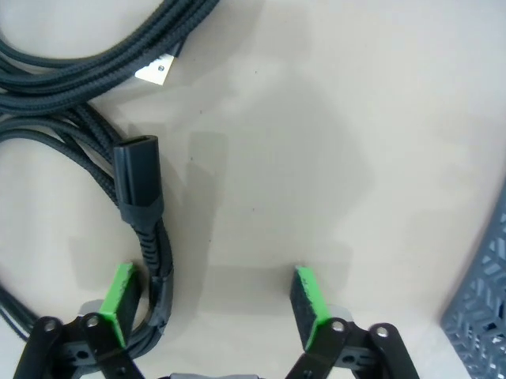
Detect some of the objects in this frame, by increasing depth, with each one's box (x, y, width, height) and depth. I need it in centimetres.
- black braided cable: [0, 0, 219, 358], 8.8 cm
- gray plastic basket: [441, 185, 65, 194], 15.1 cm

